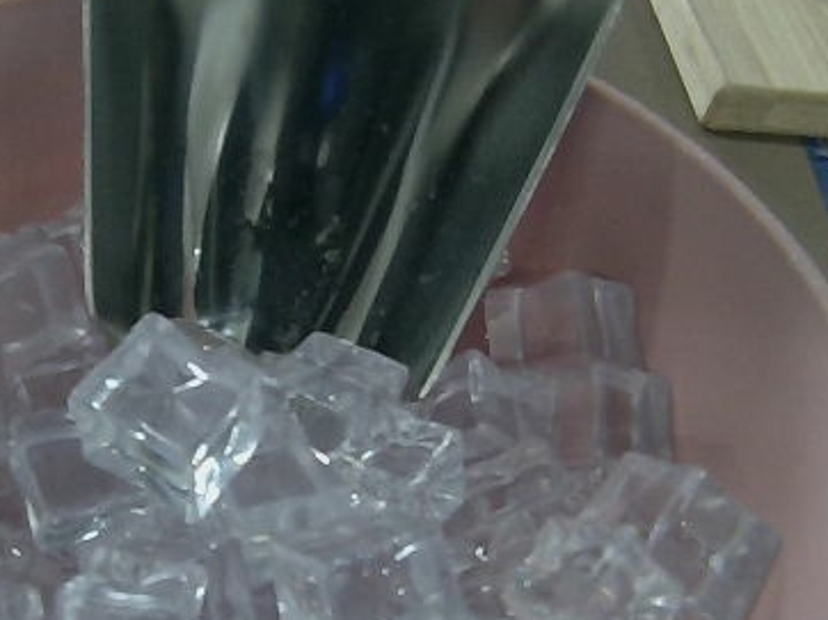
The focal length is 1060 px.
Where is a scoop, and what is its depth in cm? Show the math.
Pixel: (351, 92)
Edge pixels: (85, 128), (566, 128)
Size in the image = 566 - 85 = 481 px
Real size: about 9.5 cm
Distance from the camera = focal length * real size / size in the image = 1060 * 9.5 / 481 = 20.9 cm
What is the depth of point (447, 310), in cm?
22.2
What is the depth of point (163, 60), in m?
0.21
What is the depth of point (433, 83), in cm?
20.7
